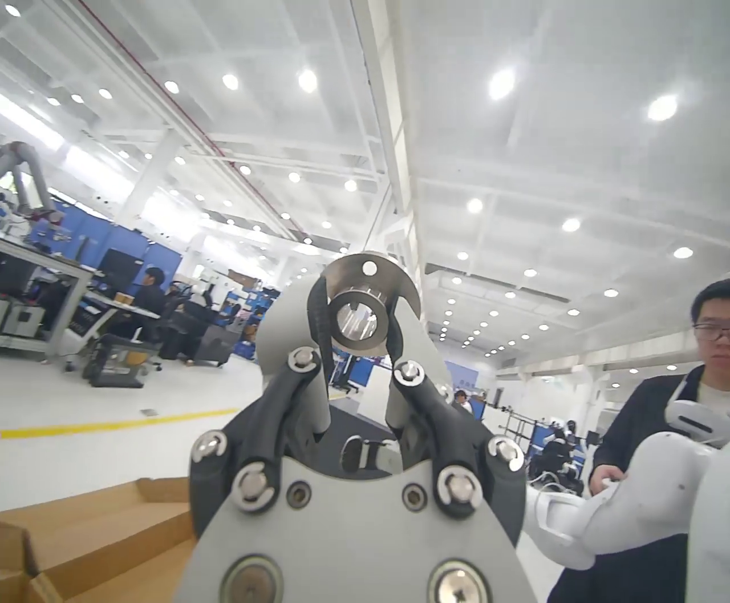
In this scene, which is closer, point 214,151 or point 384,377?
point 384,377

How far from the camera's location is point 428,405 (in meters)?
0.079

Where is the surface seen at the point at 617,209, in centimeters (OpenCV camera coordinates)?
(511.4, -186.6, 500.7)

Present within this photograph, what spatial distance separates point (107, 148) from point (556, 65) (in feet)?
28.124

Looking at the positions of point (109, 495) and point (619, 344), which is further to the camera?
point (619, 344)

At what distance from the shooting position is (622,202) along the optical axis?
4.852 metres

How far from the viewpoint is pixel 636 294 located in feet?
20.946

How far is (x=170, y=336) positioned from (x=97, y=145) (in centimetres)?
497.0

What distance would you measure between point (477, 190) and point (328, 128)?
11.132 ft

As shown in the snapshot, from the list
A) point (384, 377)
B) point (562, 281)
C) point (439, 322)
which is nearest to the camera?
point (384, 377)

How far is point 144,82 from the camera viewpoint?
500.1 centimetres

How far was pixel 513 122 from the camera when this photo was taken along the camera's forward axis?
453.5 centimetres

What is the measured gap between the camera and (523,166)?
511.2 centimetres

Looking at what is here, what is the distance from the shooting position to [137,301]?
2.902m

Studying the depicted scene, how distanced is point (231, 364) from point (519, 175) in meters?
6.913

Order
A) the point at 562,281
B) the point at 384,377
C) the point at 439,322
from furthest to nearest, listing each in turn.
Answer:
the point at 439,322
the point at 562,281
the point at 384,377

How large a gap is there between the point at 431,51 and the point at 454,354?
294.67 inches

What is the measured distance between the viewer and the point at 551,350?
7.909 metres

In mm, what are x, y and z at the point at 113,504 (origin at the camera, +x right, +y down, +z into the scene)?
(-544, 446, 559)

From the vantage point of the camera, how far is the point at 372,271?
133 mm

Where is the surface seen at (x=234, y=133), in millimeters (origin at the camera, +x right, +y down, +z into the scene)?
(-2739, -3853, 5972)

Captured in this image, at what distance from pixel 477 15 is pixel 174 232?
284.42 inches

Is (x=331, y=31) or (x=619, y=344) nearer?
(x=331, y=31)
